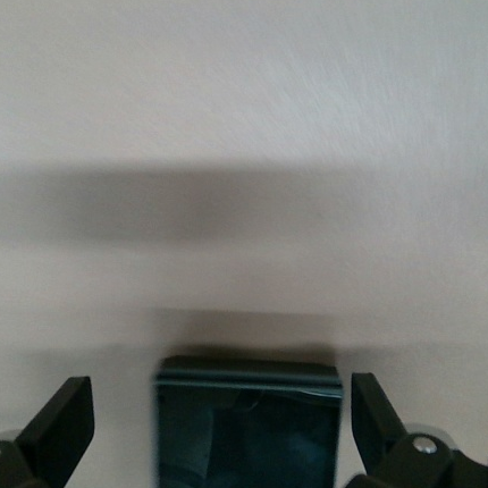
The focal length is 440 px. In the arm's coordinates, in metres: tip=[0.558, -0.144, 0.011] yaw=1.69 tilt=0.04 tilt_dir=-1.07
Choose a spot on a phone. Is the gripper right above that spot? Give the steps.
Phone: pixel (249, 427)
Going straight down, the gripper lands at: (222, 382)
Error right in the image ≈ 0.010 m
Error up in the image ≈ -0.018 m
Image right, in the arm's axes = (cos(yaw), sin(yaw)) = (cos(1.69), sin(1.69)) = (-0.119, 0.993)
Image up, in the arm's axes = (-sin(yaw), cos(yaw)) = (-0.993, -0.119)
Move = error right × image right + error up × image up = 0.010 × (-0.119, 0.993) + (-0.018) × (-0.993, -0.119) = (0.017, 0.012) m
Target = tip + move = (0.558, -0.144) + (0.017, 0.012) = (0.575, -0.132) m
Length of the move = √(0.017² + 0.012²) = 0.021 m
Lined up (within 0.02 m)? 0.021 ≥ 0.02, so no
